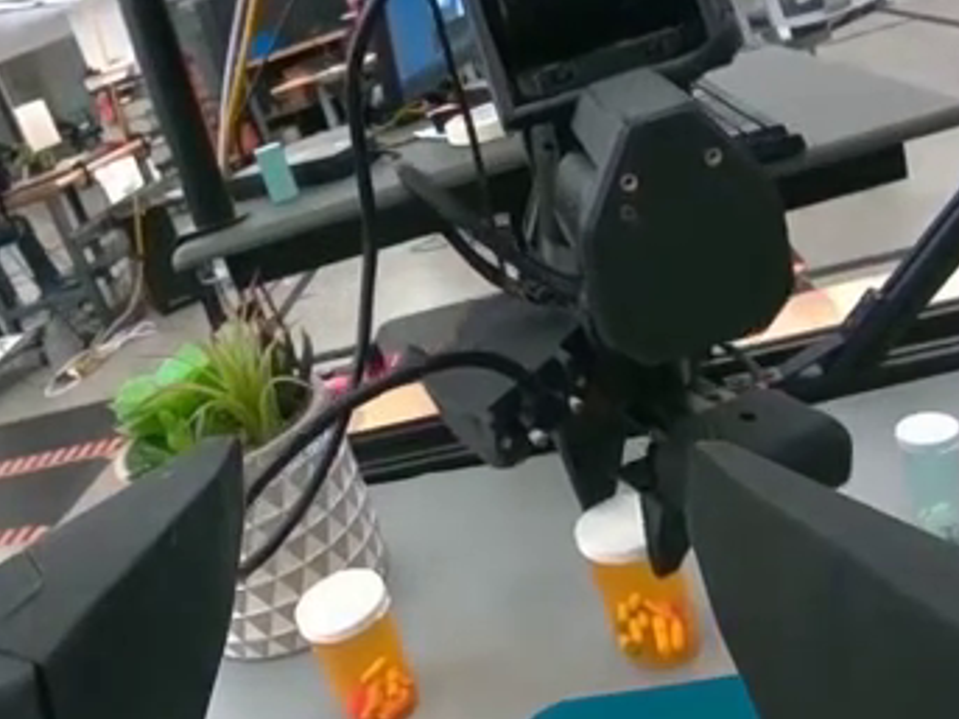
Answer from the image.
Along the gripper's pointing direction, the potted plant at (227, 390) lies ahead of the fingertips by 34.9 centimeters.
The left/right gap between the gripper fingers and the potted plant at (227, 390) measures 9.8 centimeters to the left.
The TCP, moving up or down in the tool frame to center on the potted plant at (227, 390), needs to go 14.7 centimeters down.
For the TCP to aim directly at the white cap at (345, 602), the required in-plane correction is 3.1 centimeters to the left and 21.7 centimeters down.
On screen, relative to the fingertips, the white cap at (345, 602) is lower.
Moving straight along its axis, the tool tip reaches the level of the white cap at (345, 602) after 25.9 centimeters.
